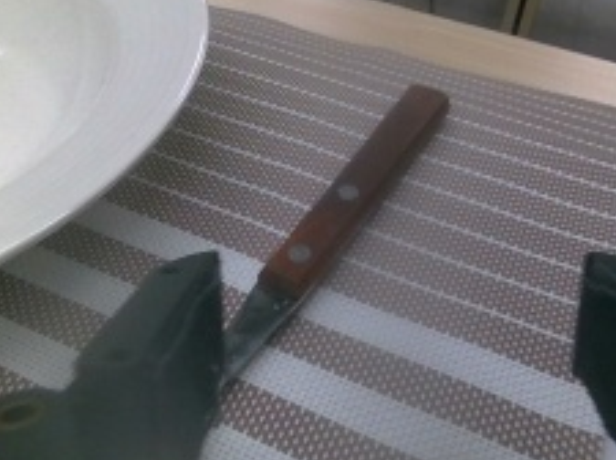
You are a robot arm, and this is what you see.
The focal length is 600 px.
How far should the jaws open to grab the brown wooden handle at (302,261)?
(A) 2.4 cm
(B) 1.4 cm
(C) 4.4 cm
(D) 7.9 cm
(B)
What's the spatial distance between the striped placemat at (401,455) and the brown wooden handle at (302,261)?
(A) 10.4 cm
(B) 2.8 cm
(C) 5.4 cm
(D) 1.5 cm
(C)
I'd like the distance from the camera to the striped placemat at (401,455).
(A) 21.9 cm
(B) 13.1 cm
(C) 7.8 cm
(B)
